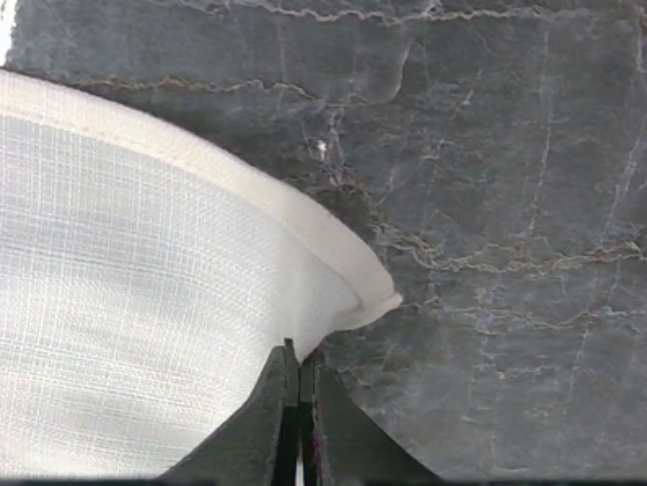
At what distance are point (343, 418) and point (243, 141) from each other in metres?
0.08

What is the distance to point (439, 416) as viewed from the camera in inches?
7.33

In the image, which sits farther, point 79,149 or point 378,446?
point 79,149

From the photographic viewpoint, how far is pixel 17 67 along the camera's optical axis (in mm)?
139

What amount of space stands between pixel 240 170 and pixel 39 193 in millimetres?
47

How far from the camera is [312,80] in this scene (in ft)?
0.49

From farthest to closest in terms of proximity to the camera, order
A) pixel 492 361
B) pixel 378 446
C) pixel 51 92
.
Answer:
1. pixel 492 361
2. pixel 51 92
3. pixel 378 446

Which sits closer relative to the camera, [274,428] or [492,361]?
[274,428]

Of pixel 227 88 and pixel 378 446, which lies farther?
pixel 227 88

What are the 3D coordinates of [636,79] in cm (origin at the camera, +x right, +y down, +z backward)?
(7.7, -4.0, -16.0)

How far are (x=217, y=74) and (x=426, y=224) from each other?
63 millimetres

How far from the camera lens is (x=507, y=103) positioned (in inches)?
6.19

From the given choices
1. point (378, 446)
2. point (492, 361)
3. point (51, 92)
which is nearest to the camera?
point (378, 446)

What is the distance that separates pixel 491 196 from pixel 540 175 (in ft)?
0.04

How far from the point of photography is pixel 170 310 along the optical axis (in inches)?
6.34

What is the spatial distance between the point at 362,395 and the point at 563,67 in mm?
100

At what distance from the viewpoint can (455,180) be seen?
16.2 centimetres

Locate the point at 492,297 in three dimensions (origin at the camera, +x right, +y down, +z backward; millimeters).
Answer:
(46, 15, -175)

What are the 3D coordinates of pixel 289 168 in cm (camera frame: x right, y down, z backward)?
(-0.8, -1.8, -15.5)

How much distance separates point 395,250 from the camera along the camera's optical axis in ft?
0.55

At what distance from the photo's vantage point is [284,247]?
0.16m

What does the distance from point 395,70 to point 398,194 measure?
30mm

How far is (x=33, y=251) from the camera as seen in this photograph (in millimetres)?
151
